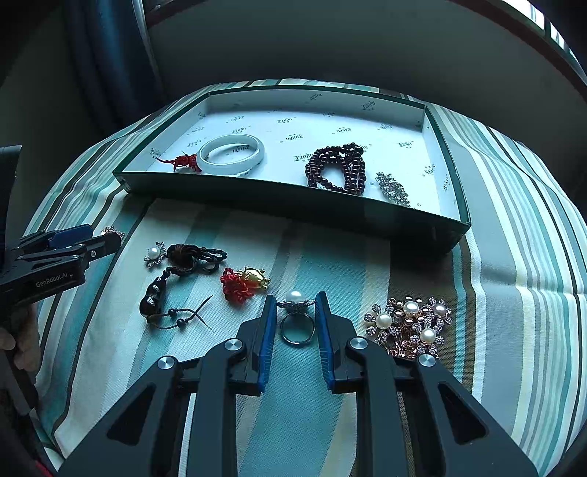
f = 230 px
What's the camera depth reading for the spot at (368, 210)? -> 12.9 centimetres.
The spot at (265, 174) or the spot at (264, 131), which one's closer? -> The spot at (265, 174).
If I'm looking through this camera, how far away is the spot at (299, 403)? -> 9.7 centimetres.
